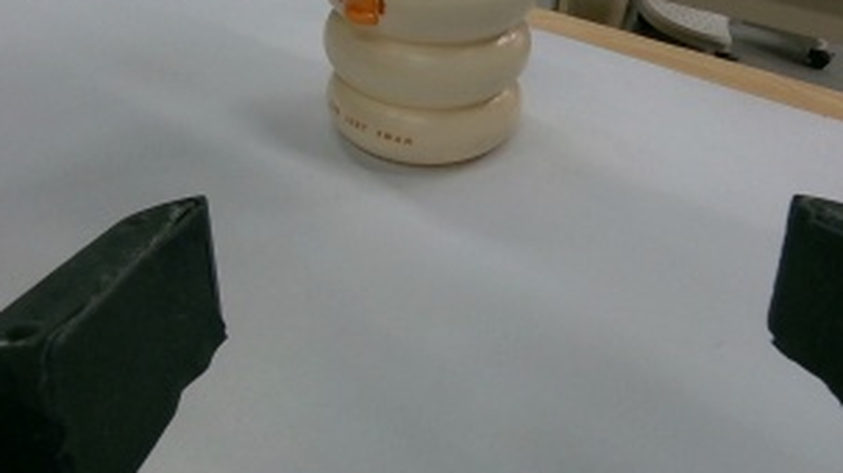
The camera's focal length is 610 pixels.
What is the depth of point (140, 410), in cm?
6.8
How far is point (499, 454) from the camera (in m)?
0.184
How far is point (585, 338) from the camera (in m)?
0.223
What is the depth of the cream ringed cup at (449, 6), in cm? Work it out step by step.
Actual size ≈ 8.8 cm
Opposite edges: (332, 6), (532, 6)
Size in the image = 532 − 332 = 200 px
Depth = focal length × actual size / size in the image = 610 × 8.8 / 200 = 26.8 cm
